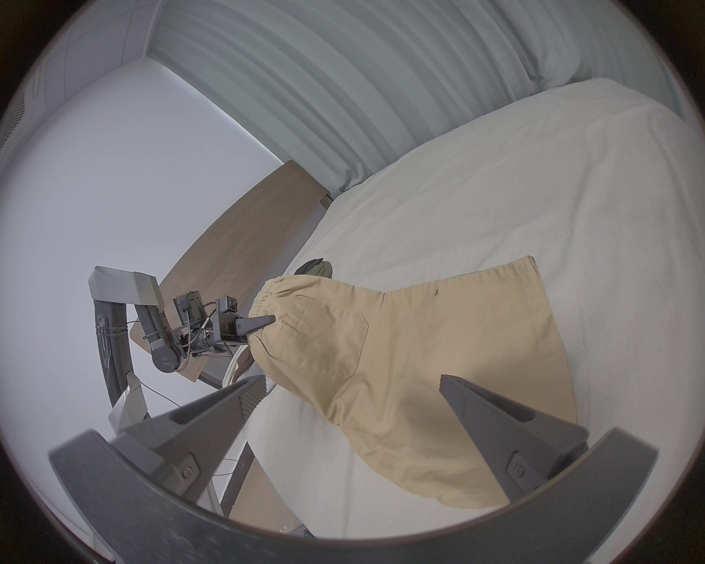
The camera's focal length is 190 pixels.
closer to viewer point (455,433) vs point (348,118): point (455,433)
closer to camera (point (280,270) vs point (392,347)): point (392,347)
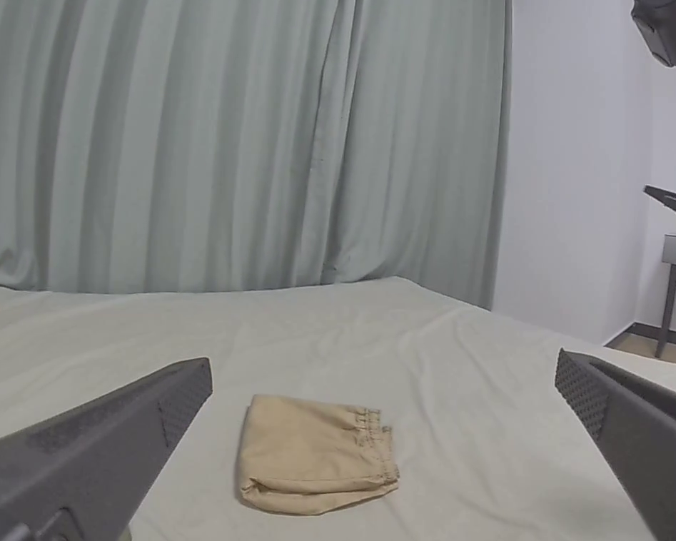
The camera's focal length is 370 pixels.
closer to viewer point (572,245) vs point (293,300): point (293,300)
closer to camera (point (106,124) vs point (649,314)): point (106,124)
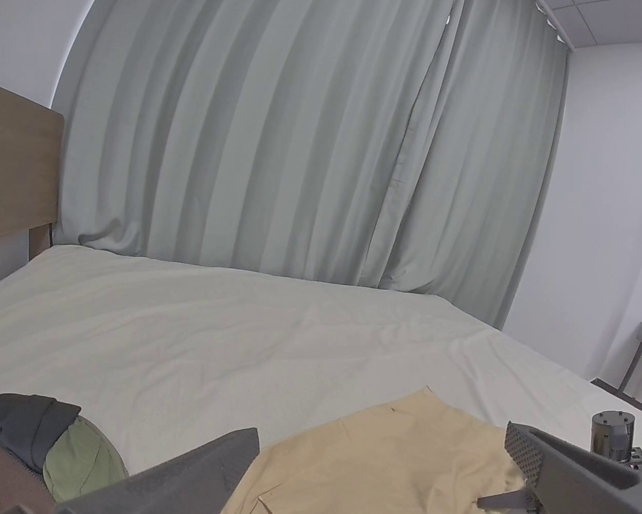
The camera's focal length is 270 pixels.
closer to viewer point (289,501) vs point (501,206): point (289,501)
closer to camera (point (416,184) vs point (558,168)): point (416,184)
